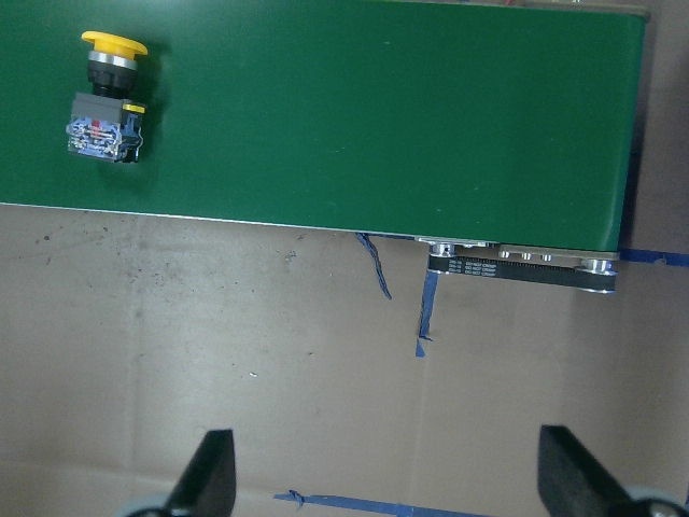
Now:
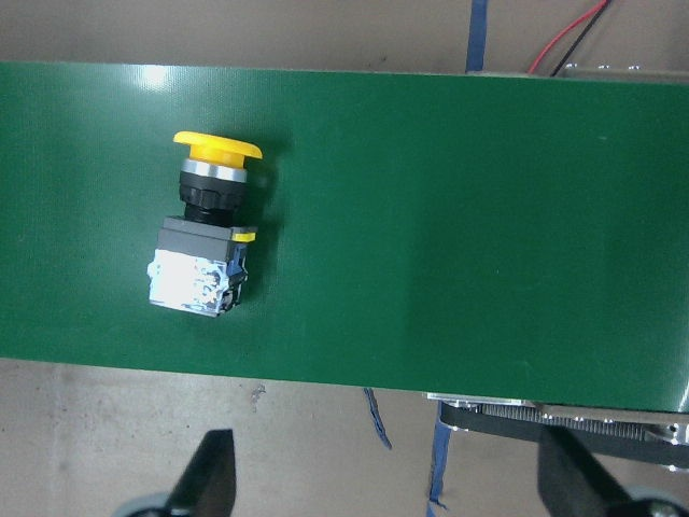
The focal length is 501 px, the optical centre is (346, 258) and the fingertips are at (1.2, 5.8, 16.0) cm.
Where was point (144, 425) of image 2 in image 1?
[202, 282]
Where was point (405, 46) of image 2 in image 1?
out of view
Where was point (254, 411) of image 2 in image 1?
[287, 271]
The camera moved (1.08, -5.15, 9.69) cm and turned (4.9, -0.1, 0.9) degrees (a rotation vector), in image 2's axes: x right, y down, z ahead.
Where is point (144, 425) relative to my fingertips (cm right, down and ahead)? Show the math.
Match in image 1: (202, 282)
Lens distortion: small
With the camera's turn undone = (202, 282) rotated by (-4.9, 0.1, -0.9) degrees = (203, 327)
Disparity in y = 327 − 425 = -98 px
Pixels from centre = 327 − 258 = 69 px
Depth = (focal length × move down − pixels from centre × move ahead) / disparity = (501 × (-5.15) − 69 × 9.69) / (-98) = (-2580.15 − 668.61) / (-98) = -3248.76 / (-98) = 33.2 cm
Right of the camera = (x − centre x) × depth / focal length = (144 − 346) × 33.2 / 501 = -13.4 cm
Down from the camera = (y − centre y) × depth / focal length = (425 − 258) × 33.2 / 501 = 11.1 cm
From the fingertips = (right, down, depth) − fingertips = (-13.4, 11.1, 33.2) − (1.2, 5.8, 16.0) = (-14.6, 5.3, 17.2) cm
Would closing now pinch that exact spot? no
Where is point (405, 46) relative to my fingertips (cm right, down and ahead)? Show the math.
Match in image 1: out of view, so can't triangulate
Depth by eye ≈ 30.6 cm
Right of the camera = (x − centre x) × depth / focal length = (405 − 346) × 30.6 / 501 = 3.6 cm
Down from the camera = (y − centre y) × depth / focal length = (46 − 258) × 30.6 / 501 = -12.9 cm
From the fingertips = (right, down, depth) − fingertips = (3.6, -12.9, 30.6) − (1.2, 5.8, 16.0) = (2.4, -18.7, 14.6) cm
Would closing now pinch that exact spot? no
